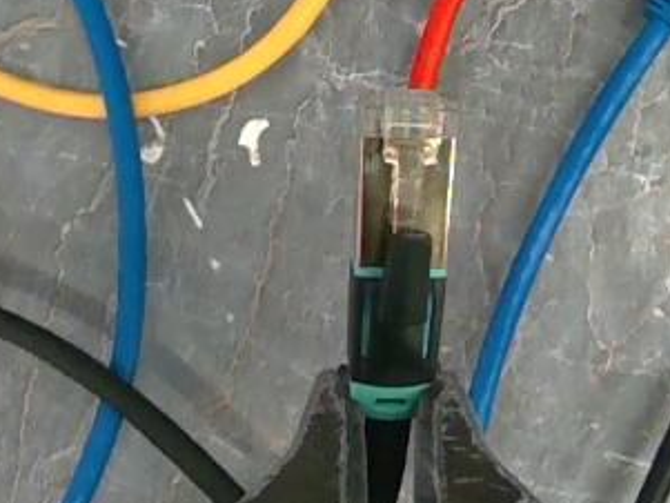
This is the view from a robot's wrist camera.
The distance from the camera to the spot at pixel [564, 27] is 216mm.
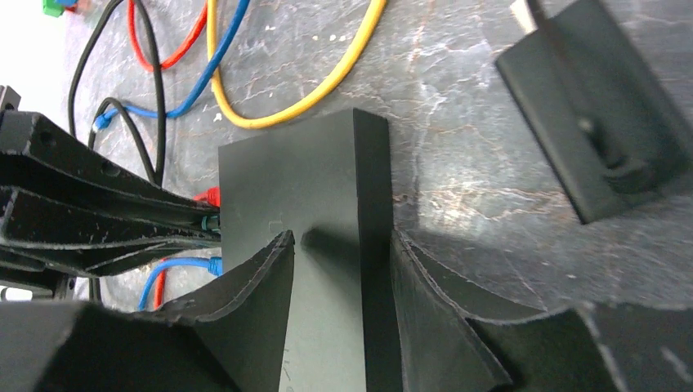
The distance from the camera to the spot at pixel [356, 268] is 136mm.
